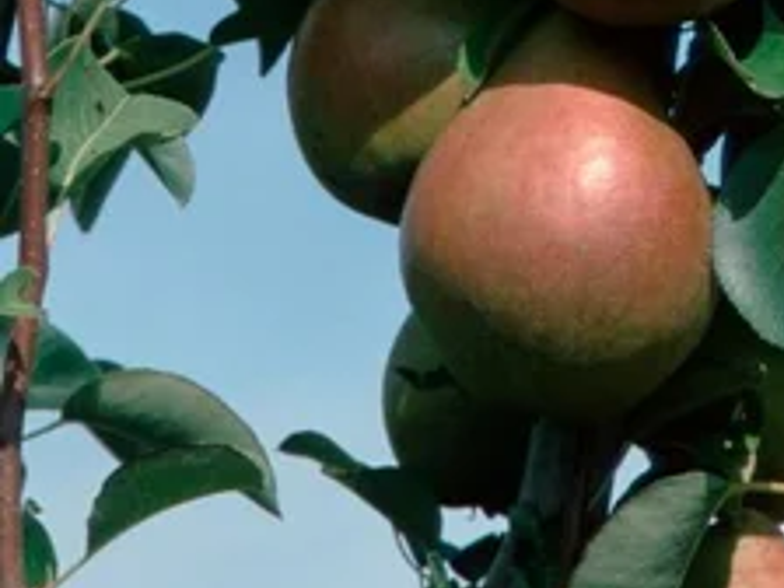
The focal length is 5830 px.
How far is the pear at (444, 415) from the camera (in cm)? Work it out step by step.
Edges: (384, 366), (516, 494)
Actual span ≈ 4.1 cm
Span in the image = √((516 - 384)² + (494 - 366)²) = 184 px
Distance = focal length × actual span / span in the image = 5830 × 4.1 / 184 = 129.9 cm
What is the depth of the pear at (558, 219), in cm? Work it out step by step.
Edges: (555, 16), (555, 420)
Actual span ≈ 8.6 cm
Span in the image = 420 - 16 = 404 px
Distance = focal length × actual span / span in the image = 5830 × 8.6 / 404 = 124.1 cm
